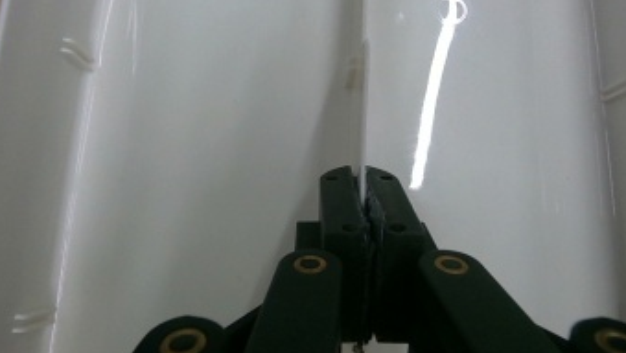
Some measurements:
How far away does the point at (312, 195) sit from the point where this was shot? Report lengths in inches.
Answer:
7.1
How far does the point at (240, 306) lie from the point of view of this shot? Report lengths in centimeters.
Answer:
17.2
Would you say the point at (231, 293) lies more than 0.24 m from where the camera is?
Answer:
No
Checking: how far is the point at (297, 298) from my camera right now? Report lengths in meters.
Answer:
0.067
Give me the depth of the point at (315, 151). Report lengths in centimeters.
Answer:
18.5
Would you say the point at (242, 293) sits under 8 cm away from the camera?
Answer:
No
